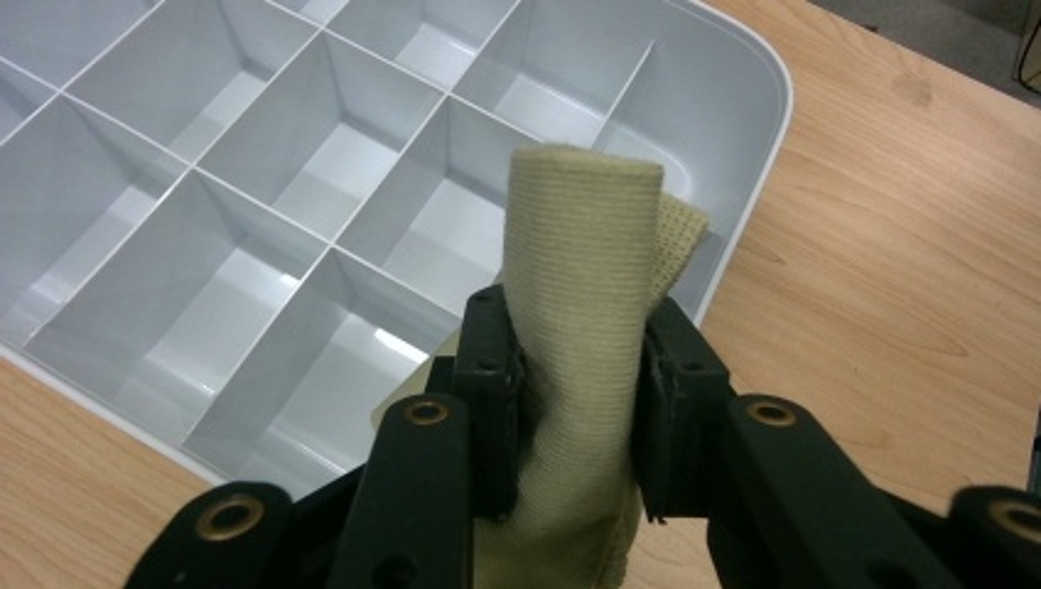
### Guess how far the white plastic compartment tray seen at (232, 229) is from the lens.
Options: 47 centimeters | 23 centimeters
23 centimeters

